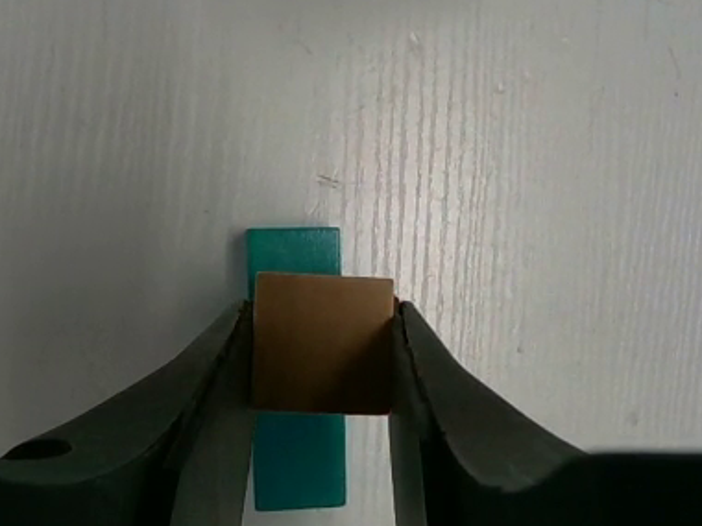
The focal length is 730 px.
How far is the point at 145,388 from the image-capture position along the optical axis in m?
0.10

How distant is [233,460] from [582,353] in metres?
0.15

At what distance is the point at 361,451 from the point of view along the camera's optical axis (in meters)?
0.22

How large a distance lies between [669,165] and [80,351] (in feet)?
0.62

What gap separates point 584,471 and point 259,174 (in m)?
0.18

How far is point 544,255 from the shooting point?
0.731 feet

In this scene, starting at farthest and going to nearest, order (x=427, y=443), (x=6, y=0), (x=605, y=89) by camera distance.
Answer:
(x=605, y=89)
(x=6, y=0)
(x=427, y=443)

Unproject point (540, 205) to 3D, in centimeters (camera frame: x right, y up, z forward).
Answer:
(5.8, 1.8, 22.2)

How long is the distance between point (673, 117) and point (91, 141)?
178mm

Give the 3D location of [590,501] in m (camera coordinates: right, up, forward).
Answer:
(0.011, -0.011, 0.034)

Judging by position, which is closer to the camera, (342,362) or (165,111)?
(342,362)

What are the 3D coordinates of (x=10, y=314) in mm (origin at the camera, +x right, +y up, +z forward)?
(-96, -15, 205)

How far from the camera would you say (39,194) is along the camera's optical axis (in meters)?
0.20

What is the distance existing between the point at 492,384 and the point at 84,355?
121 millimetres

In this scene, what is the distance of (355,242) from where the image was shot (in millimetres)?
216

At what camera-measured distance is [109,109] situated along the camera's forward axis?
0.20 m

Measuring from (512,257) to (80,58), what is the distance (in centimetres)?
14.0

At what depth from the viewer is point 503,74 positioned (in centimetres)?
21.9

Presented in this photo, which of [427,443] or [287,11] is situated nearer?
[427,443]

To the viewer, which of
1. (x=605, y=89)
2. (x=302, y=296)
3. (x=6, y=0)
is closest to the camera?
(x=302, y=296)

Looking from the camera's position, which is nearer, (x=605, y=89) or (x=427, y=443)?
(x=427, y=443)

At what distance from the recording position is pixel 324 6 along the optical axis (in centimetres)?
21.1

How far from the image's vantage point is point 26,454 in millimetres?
73
